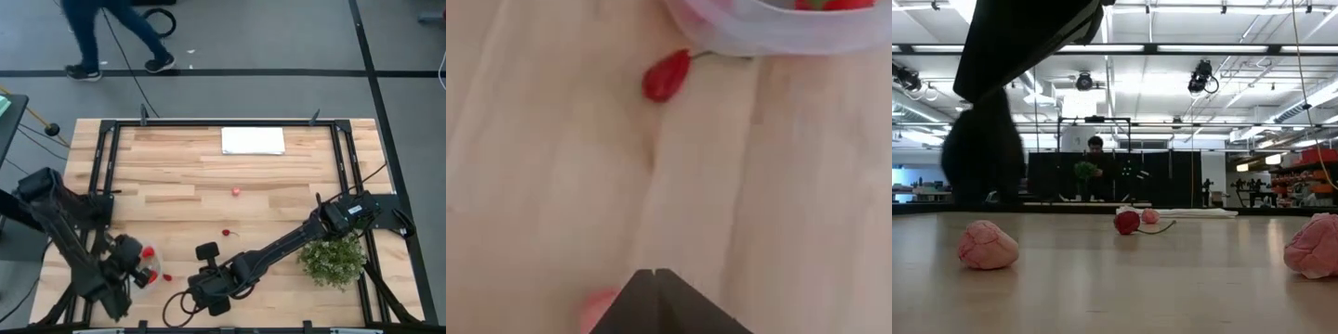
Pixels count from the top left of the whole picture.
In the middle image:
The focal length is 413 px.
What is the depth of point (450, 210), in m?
0.17
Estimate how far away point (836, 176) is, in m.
0.22
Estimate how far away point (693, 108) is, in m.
0.21
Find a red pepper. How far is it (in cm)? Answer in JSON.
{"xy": [667, 75], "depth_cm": 19.9}
